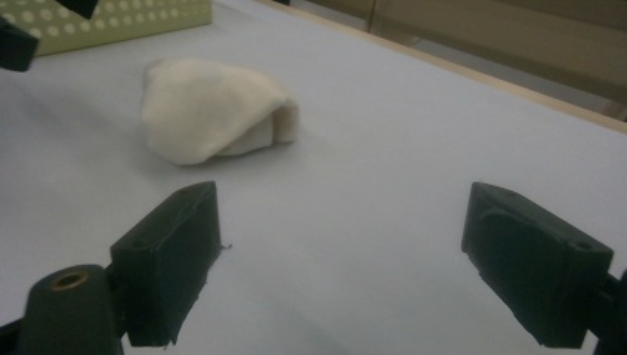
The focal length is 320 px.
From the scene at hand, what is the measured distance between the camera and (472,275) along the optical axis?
0.178 m

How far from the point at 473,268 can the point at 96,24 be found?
43.0cm

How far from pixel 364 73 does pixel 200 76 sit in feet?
0.726

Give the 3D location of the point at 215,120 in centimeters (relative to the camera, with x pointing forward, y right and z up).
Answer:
(20.6, -6.3, 3.7)

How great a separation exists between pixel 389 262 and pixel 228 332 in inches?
3.57

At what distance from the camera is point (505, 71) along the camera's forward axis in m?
1.472

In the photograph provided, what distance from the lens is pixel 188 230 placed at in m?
0.077

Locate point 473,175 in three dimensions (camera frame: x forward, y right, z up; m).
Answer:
(0.247, 0.124, 0.002)

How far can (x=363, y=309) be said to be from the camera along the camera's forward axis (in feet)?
0.514

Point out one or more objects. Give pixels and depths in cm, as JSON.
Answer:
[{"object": "cloth", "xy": [213, 111], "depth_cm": 20.5}]

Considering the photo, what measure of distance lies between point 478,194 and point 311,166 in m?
0.155

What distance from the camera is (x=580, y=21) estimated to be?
1224mm

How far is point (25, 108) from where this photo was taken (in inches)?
10.09

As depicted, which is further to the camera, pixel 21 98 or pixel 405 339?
pixel 21 98

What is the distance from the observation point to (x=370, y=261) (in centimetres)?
17.8

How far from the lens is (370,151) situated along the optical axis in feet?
0.844

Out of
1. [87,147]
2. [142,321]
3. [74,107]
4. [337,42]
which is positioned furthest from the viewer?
[337,42]

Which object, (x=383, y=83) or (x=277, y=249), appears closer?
(x=277, y=249)
